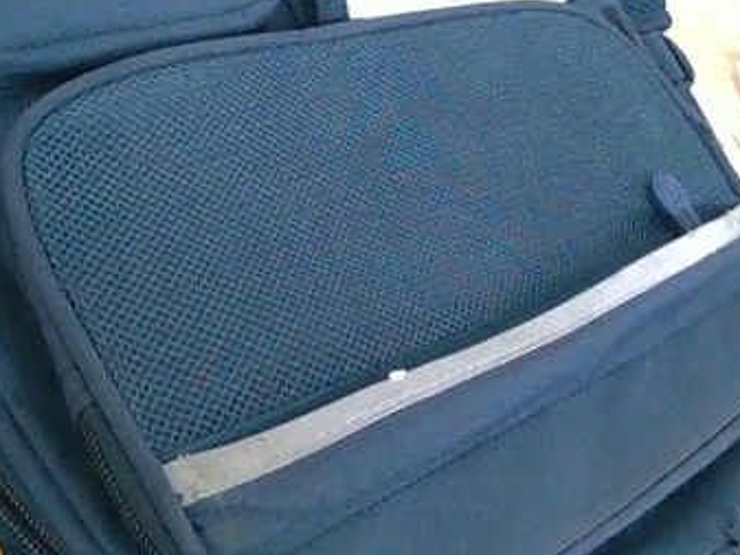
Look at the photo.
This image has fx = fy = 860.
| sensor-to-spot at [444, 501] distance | 21 cm |
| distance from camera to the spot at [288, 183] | 22 cm |
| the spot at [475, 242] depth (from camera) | 24 cm |
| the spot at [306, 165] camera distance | 22 cm |
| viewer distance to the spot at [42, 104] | 20 cm |
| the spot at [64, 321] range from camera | 18 cm |
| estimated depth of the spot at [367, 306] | 22 cm |
